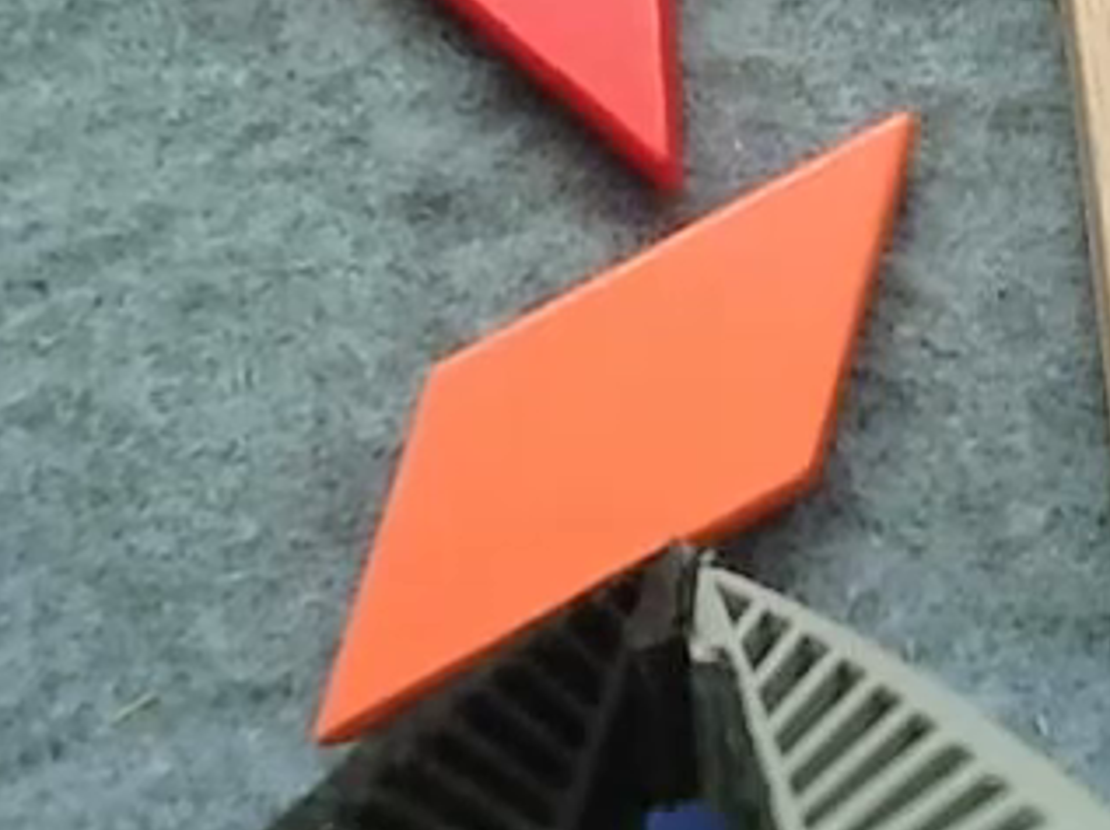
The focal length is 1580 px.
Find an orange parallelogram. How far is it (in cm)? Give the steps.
Location: (625, 418)
Endpoints: (547, 304), (677, 545)
Size in the image = √((677 - 547)² + (545 - 304)²) = 274 px
Actual size ≈ 2.5 cm
Depth = focal length × actual size / size in the image = 1580 × 2.5 / 274 = 14.4 cm
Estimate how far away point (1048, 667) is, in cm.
13.9
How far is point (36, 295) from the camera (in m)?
0.155
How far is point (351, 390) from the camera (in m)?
0.150
